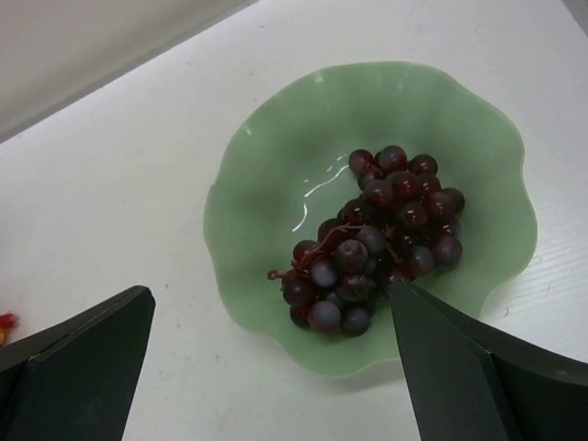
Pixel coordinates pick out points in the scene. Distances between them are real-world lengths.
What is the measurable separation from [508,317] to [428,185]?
4.30 inches

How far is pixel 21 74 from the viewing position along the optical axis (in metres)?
0.51

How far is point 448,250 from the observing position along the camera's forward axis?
0.916 feet

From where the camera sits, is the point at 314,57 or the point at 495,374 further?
the point at 314,57

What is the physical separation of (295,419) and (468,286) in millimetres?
167

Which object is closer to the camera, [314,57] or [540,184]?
[540,184]

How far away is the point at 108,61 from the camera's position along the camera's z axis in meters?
0.52

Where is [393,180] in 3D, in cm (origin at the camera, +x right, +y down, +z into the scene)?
(6.7, -2.7, 29.5)

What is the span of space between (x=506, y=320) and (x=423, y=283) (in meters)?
0.06

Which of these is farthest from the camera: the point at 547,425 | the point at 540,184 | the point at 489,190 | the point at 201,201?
the point at 201,201

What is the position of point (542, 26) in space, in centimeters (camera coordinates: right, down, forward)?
(20.3, -15.8, 35.9)

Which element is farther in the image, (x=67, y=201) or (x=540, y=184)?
(x=67, y=201)

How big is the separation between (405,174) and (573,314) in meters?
0.15

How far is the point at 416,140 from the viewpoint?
1.096ft

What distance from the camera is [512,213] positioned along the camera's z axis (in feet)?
0.87

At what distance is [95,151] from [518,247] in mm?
435

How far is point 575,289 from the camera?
0.965ft

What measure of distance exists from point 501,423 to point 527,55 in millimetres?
364

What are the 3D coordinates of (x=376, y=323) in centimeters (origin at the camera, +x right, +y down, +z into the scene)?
(5.6, 7.0, 29.2)

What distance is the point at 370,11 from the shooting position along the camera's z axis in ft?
1.38

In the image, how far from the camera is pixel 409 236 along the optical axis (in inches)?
11.23

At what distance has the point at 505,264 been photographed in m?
0.26

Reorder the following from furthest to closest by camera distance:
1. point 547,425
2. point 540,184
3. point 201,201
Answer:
point 201,201
point 540,184
point 547,425
